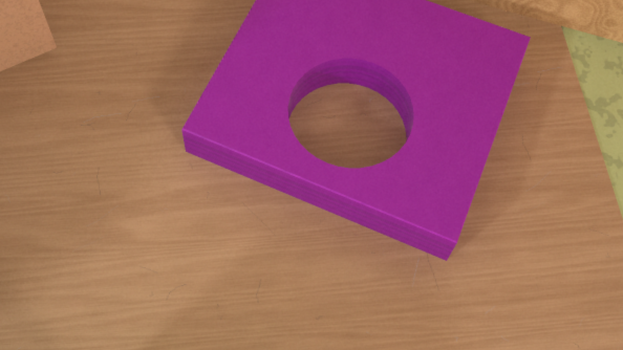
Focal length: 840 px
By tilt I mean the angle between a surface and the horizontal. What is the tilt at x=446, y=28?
0 deg.

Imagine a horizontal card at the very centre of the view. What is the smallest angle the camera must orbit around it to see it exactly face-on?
25 deg.

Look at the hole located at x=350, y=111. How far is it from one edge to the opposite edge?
44 mm.

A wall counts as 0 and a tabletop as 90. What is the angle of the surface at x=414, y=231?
1 deg.

